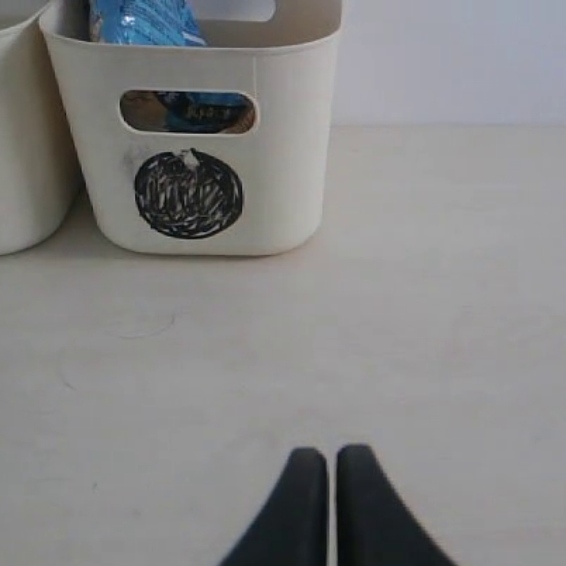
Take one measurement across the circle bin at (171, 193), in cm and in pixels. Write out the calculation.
Real size ~ 15.4 cm
Opposite edges: (72, 128), (328, 128)
Size in pixels = 328 - 72 = 256 px
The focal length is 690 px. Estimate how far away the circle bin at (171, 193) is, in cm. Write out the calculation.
Depth = focal length * real size / size in pixels = 690 * 15.4 / 256 = 41.5 cm
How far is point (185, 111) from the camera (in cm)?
43.7
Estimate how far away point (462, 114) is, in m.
0.665
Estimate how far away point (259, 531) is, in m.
0.087
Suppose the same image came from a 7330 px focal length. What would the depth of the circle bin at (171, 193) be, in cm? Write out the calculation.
Depth = focal length * real size / size in pixels = 7330 * 15.4 / 256 = 440.9 cm
